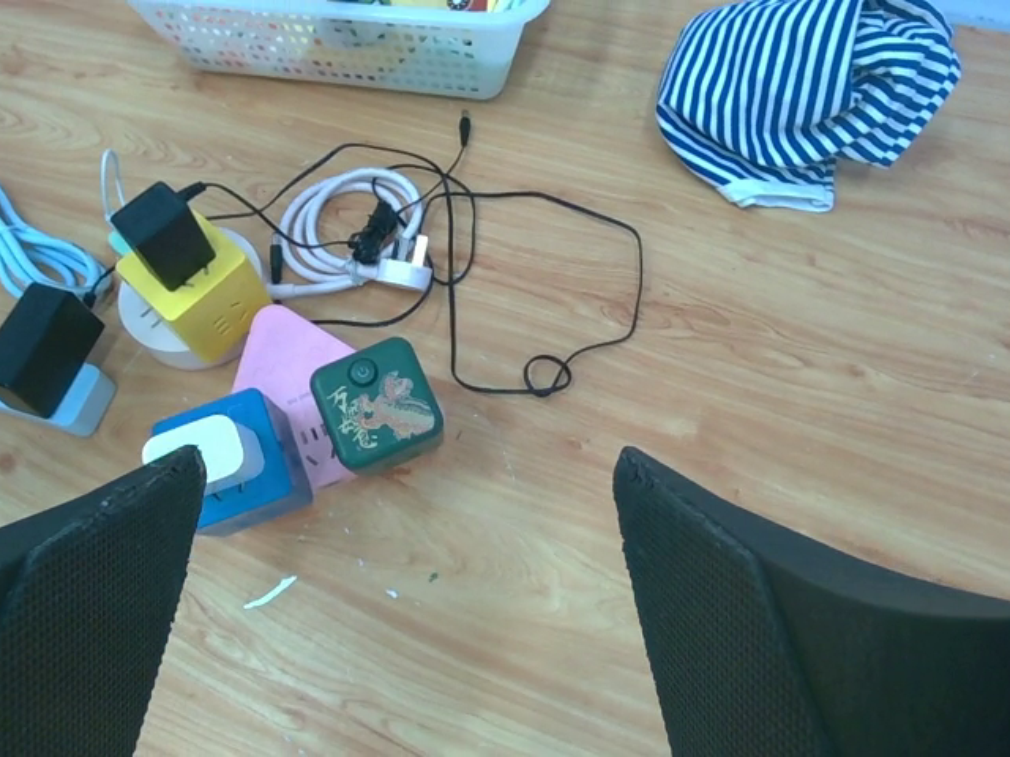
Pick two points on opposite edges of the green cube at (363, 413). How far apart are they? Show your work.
True size ≈ 5.6 cm
Endpoints: (327, 429), (429, 386)
Size in the image = √((429 − 327)² + (429 − 386)²) = 111 px
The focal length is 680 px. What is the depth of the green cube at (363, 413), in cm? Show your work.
Distance from the camera = focal length × true size / size in the image = 680 × 5.6 / 111 = 34.3 cm
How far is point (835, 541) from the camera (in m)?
0.381
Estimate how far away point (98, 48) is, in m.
0.617
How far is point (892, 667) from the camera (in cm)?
5.8
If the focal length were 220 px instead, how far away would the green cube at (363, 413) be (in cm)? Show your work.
Distance from the camera = focal length × true size / size in the image = 220 × 5.6 / 111 = 11.1 cm
